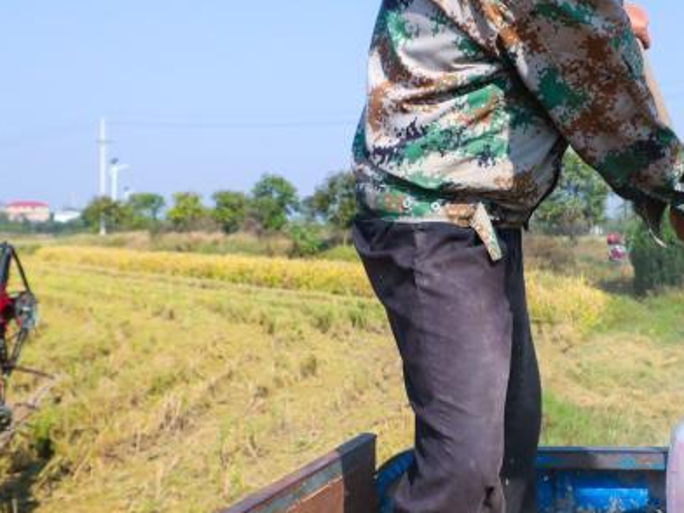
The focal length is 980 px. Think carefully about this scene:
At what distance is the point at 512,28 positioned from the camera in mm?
2030

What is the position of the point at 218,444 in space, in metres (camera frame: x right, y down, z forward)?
(-0.71, 1.12, 6.09)

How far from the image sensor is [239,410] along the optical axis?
7.07m

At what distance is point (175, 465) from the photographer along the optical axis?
580 centimetres

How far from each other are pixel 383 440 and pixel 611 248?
492 inches

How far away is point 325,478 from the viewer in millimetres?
2393

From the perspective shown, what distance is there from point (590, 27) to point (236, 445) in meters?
4.51

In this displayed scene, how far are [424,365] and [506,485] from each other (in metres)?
0.61

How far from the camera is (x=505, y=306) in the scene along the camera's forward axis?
2.18 metres

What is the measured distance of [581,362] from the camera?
27.7 feet

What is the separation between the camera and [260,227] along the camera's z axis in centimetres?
3287

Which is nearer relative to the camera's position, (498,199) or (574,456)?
(498,199)

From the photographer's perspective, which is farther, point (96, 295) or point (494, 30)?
point (96, 295)

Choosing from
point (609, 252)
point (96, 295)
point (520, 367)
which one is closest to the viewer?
point (520, 367)

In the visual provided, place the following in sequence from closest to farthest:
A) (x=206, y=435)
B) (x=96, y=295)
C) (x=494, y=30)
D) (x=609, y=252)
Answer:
(x=494, y=30) < (x=206, y=435) < (x=96, y=295) < (x=609, y=252)

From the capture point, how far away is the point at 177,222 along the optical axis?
1460 inches

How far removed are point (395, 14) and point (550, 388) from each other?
5372mm

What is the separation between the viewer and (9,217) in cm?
7252

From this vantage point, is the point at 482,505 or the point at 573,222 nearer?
the point at 482,505

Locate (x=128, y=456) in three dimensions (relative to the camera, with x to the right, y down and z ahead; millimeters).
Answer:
(-1245, 1194, 6162)

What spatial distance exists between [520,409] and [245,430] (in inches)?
161

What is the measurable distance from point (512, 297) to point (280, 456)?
3.59 m

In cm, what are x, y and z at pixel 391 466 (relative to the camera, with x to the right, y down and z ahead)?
(15, 59, 278)
